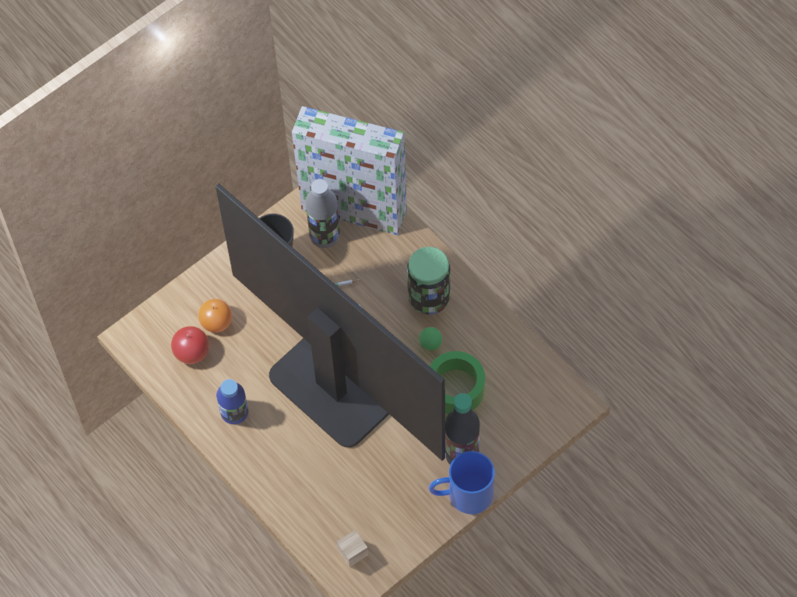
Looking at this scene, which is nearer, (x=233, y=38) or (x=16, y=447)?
(x=233, y=38)

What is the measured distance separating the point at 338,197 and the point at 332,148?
0.175m

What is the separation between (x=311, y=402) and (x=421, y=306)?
27.0 cm

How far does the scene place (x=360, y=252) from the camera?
4068 mm

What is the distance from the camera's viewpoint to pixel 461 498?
12.372ft

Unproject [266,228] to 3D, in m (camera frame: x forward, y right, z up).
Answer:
(3.627, -0.221, 0.118)

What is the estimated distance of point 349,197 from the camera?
4009 millimetres

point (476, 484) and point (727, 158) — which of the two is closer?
point (476, 484)

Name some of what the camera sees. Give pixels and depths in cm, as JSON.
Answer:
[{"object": "ball", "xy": [430, 338], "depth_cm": 393.7}, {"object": "jar", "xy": [429, 281], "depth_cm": 388.9}]

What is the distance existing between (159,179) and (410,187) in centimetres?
100.2

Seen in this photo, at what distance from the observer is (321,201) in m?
3.940

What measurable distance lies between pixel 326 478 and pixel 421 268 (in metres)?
0.414

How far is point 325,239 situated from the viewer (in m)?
4.042

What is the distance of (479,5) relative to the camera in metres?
5.350

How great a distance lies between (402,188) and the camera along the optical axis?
399.6 cm

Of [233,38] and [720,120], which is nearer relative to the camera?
[233,38]

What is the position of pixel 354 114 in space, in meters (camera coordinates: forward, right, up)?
(5.215, -0.106, 0.444)

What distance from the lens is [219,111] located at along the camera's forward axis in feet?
13.851
